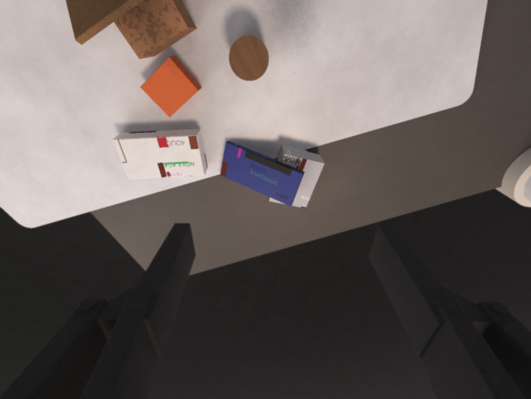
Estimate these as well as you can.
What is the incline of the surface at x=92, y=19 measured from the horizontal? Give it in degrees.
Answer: About 43 degrees.
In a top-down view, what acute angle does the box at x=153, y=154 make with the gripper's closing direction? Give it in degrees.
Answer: About 3 degrees.
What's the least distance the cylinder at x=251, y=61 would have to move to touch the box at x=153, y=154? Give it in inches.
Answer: About 2.9 in.
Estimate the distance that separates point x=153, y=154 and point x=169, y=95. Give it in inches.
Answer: About 2.6 in.
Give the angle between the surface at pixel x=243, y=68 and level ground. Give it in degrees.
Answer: About 0 degrees.
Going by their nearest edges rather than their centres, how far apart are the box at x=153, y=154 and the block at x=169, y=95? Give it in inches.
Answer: About 0.7 in.
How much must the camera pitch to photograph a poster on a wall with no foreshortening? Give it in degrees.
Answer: About 57 degrees.
